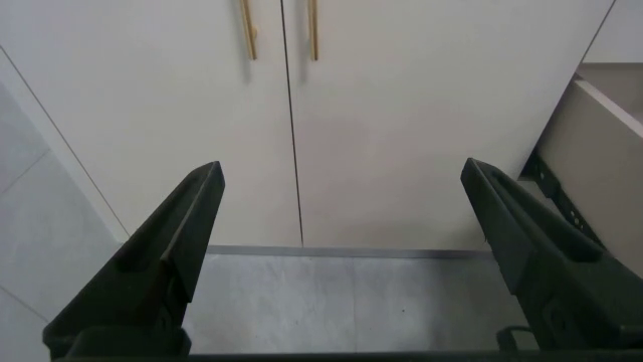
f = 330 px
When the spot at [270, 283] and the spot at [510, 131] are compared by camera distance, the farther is the spot at [270, 283].
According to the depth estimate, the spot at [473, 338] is 74 cm from the camera.
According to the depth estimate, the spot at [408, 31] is 42 cm from the camera.
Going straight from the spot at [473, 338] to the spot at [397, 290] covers 20 cm.
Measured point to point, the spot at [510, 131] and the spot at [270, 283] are 64 cm apart.
